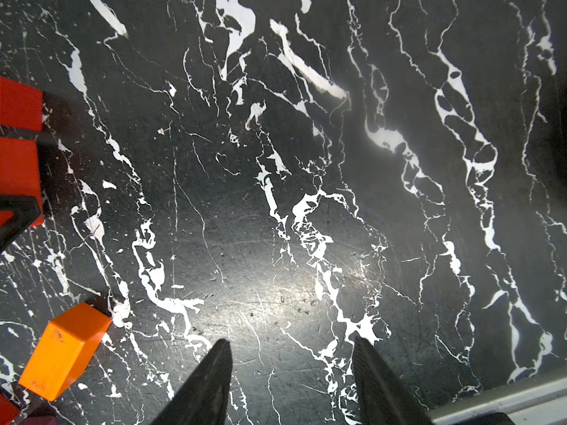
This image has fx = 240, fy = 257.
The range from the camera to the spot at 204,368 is 7.3 cm.
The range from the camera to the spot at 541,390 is 20.3 cm.
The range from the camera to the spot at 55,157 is 19.7 cm.
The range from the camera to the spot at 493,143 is 17.7 cm.
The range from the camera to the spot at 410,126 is 17.9 cm.
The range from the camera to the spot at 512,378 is 20.3 cm.
